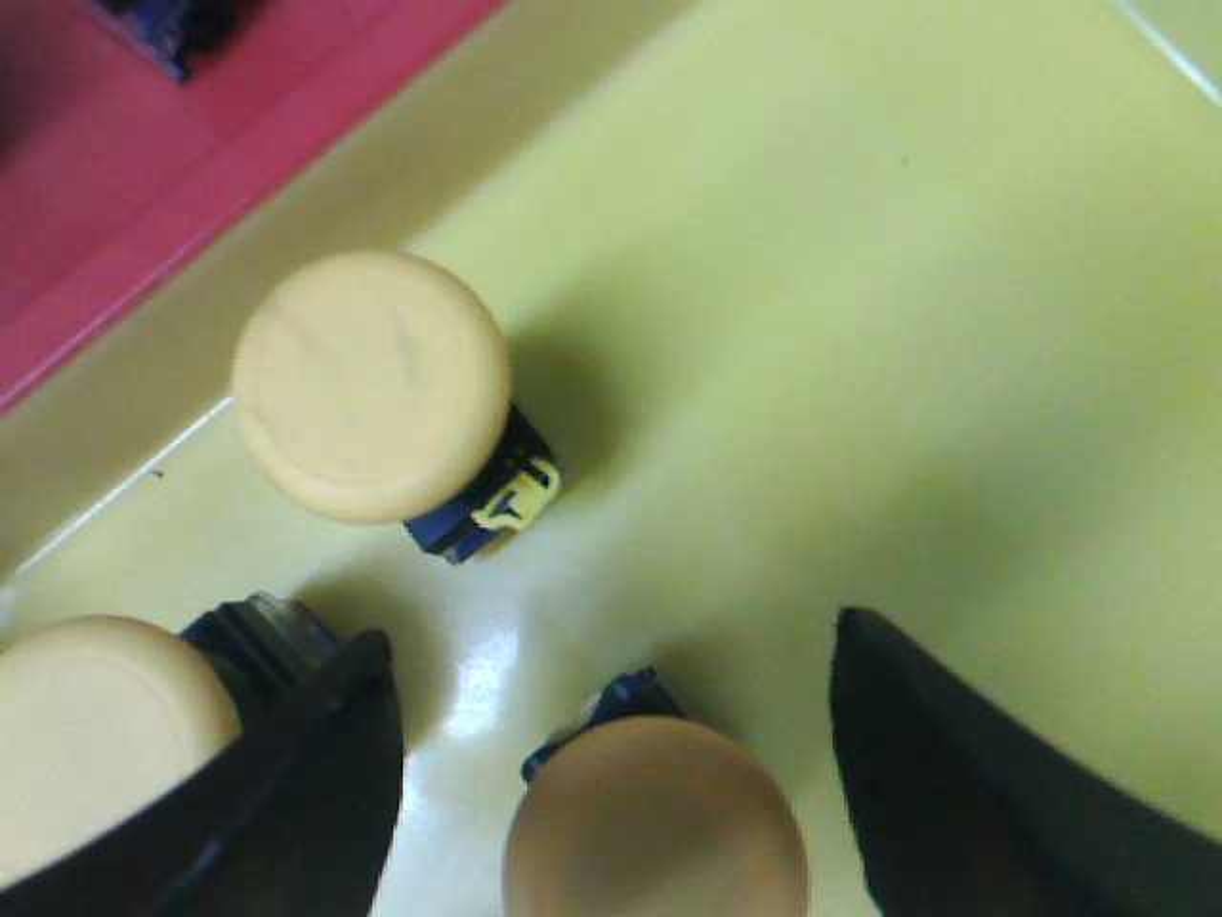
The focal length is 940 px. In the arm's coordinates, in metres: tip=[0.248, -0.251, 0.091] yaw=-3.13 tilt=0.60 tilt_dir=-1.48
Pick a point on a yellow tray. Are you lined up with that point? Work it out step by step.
Yellow tray: pixel (850, 277)
Spot straight below the gripper: (644, 685)
Error right in the picture ~ 0.046 m
Error up in the picture ~ 0.084 m
Picture right, in the arm's axes = (cos(yaw), sin(yaw)) = (cos(-3.13), sin(-3.13)) = (-1.000, -0.012)
Picture up, in the arm's axes = (-sin(yaw), cos(yaw)) = (0.012, -1.000)
Move = error right * picture right + error up * picture up = 0.046 * (-1.000, -0.012) + 0.084 * (0.012, -1.000) = (-0.045, -0.085) m
Goal = tip + move = (0.248, -0.251) + (-0.045, -0.085) = (0.203, -0.336) m
Distance to move = sqrt((-0.045)**2 + (-0.085)**2) = 0.096 m
Lined up (within 0.02 m)? 0.096 >= 0.02, so no
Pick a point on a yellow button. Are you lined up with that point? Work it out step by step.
Yellow button: pixel (371, 367)
Spot straight below the gripper: (644, 685)
Error right in the picture ~ -0.034 m
Error up in the picture ~ 0.044 m
Picture right, in the arm's axes = (cos(yaw), sin(yaw)) = (cos(-3.13), sin(-3.13)) = (-1.000, -0.012)
Picture up, in the arm's axes = (-sin(yaw), cos(yaw)) = (0.012, -1.000)
Move = error right * picture right + error up * picture up = -0.034 * (-1.000, -0.012) + 0.044 * (0.012, -1.000) = (0.035, -0.044) m
Goal = tip + move = (0.248, -0.251) + (0.035, -0.044) = (0.283, -0.295) m
Distance to move = sqrt(0.035**2 + (-0.044)**2) = 0.056 m
Lined up (within 0.02 m)? 0.056 >= 0.02, so no
